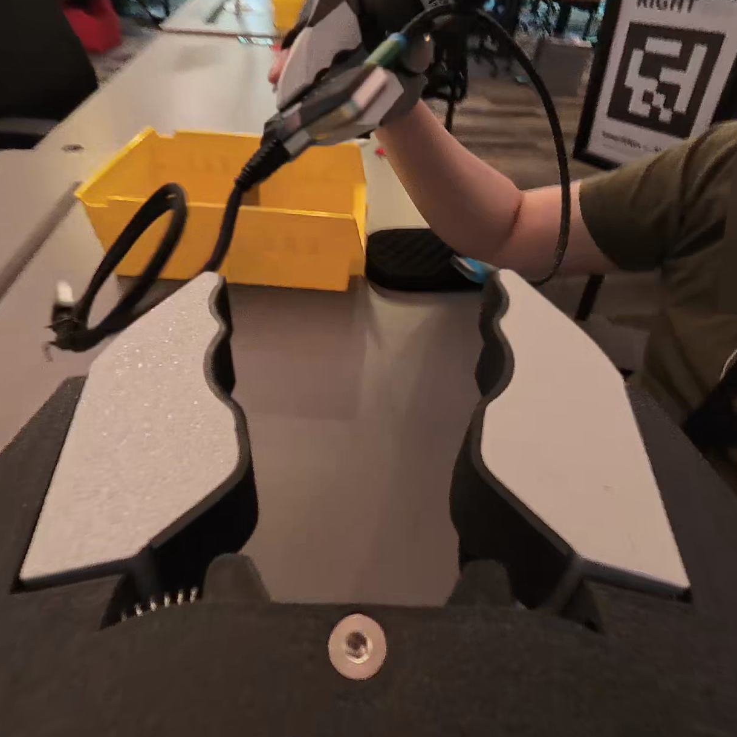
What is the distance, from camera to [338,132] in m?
0.262

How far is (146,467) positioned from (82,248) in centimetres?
61.1

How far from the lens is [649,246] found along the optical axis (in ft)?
1.536

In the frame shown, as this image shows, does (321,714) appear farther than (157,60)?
No

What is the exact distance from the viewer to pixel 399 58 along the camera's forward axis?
1.026 ft

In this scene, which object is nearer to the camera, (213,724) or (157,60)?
(213,724)

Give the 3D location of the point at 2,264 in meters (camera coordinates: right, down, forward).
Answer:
(-0.415, -0.123, 0.534)

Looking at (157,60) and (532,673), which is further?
(157,60)

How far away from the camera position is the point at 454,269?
57.1cm

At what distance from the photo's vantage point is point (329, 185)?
0.650 m

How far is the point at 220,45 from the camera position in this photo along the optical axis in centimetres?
154.1

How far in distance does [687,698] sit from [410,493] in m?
0.333

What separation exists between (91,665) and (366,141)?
101.1 centimetres

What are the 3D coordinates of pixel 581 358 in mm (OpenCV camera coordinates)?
(42, -3, 96)

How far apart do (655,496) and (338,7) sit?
337 millimetres

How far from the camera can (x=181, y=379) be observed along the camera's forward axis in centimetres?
8.9

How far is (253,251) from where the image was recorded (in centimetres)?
50.6

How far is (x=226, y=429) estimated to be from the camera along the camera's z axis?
80 millimetres

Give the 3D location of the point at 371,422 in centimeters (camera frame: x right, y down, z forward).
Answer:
(0.2, 4.1, 42.6)

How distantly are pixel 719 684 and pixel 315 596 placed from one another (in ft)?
0.980

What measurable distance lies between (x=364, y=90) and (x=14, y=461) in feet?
0.793
